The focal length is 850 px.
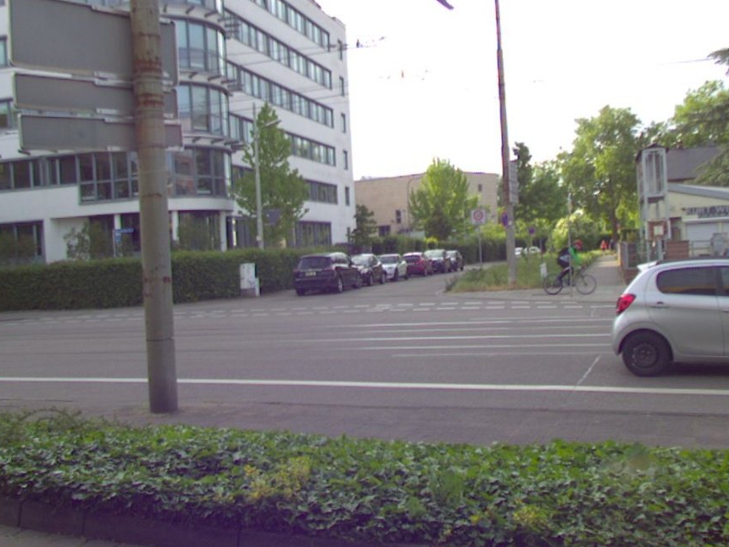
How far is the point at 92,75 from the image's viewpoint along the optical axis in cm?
903

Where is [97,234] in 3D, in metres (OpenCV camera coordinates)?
(-12.02, -1.71, 37.47)

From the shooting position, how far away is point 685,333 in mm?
10606

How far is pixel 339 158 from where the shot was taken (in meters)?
71.7

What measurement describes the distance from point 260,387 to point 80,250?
28.6m

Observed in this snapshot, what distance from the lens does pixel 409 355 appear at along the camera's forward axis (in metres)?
13.8

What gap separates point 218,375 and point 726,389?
23.0 feet

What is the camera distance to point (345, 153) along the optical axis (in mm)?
73401

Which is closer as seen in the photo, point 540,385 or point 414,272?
point 540,385

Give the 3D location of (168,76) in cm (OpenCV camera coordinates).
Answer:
(-228, -221, 967)

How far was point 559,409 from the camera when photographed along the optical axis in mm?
9225

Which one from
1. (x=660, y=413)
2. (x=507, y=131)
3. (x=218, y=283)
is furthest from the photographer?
(x=218, y=283)

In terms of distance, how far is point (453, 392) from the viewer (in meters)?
10.6

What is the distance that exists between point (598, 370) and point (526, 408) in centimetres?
212

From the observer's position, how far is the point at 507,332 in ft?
55.2

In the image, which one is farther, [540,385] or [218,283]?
[218,283]

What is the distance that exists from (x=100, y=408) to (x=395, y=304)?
17.9 metres

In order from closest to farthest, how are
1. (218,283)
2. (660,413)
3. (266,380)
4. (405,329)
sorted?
(660,413) < (266,380) < (405,329) < (218,283)

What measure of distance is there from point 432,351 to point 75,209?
31552mm

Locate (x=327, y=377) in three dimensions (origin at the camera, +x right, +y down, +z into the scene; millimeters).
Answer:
(-535, 1431, 11967)

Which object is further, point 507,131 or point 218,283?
point 218,283

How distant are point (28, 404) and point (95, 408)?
1259mm

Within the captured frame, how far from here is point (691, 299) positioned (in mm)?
10583
